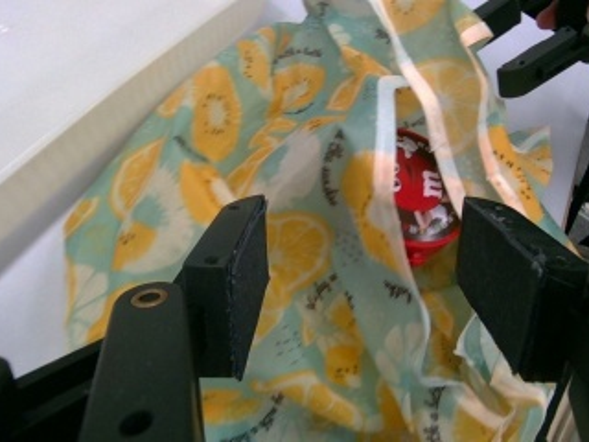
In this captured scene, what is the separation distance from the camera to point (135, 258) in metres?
0.16

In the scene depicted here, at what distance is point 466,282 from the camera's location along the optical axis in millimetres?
99

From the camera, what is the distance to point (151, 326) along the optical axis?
66mm

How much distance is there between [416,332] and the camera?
0.465ft

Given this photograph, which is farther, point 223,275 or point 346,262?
point 346,262

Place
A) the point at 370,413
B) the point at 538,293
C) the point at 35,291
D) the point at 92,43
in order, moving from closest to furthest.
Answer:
1. the point at 538,293
2. the point at 370,413
3. the point at 35,291
4. the point at 92,43

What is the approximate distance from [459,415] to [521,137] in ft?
0.52

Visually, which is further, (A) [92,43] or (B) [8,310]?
(A) [92,43]

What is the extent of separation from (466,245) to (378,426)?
11.3 cm

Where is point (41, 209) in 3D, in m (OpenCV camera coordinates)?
(-0.128, -0.006, 0.212)

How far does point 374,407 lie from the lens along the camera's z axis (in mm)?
173

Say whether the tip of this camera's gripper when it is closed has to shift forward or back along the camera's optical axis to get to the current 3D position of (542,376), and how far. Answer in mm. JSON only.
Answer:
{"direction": "back", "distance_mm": 36}

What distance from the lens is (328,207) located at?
15.4cm

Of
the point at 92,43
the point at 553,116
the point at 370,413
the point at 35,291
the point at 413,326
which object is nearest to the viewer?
the point at 413,326

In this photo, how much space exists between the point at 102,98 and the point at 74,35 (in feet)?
0.30

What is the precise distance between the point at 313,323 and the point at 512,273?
0.357 ft

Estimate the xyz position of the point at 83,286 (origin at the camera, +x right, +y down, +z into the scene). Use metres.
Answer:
(-0.089, 0.028, 0.175)

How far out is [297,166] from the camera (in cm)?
15.1

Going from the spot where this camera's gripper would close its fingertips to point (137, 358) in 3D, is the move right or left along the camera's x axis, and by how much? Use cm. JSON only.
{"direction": "left", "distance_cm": 4.1}

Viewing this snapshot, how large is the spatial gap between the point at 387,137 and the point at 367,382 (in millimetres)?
108

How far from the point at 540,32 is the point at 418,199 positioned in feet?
1.17

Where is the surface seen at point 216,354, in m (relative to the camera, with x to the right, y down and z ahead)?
(-0.015, 0.026, 0.079)

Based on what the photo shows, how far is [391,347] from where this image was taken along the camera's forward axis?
0.15 metres

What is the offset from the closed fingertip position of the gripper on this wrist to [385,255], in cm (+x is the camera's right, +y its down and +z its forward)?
(1.5, 1.0, 3.1)

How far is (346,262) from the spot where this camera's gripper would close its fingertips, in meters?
0.05

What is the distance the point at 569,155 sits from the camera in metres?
0.32

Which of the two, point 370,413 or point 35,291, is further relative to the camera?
point 35,291
